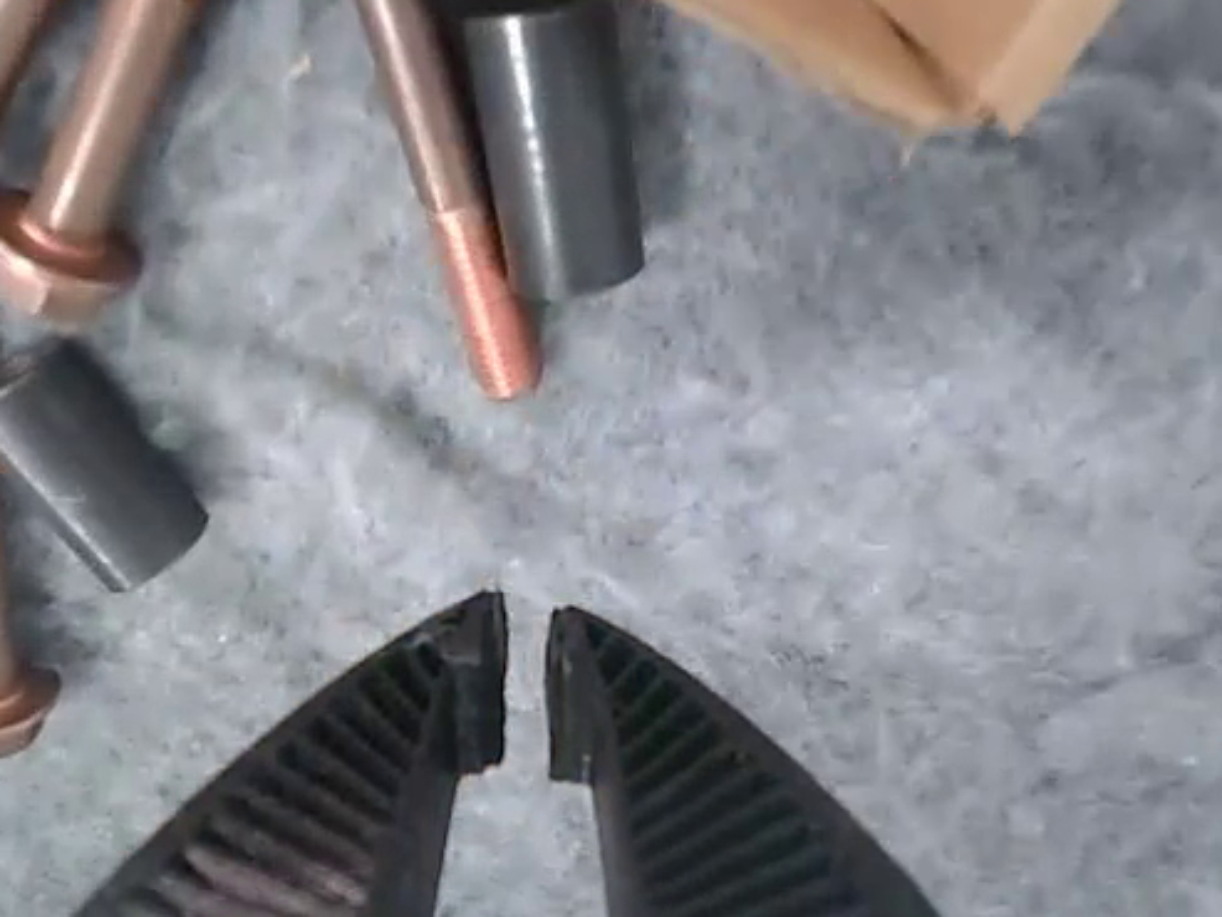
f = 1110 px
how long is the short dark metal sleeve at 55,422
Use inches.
Roughly 1.4 in.
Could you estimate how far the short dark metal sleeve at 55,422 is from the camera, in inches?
Roughly 6.3 in.
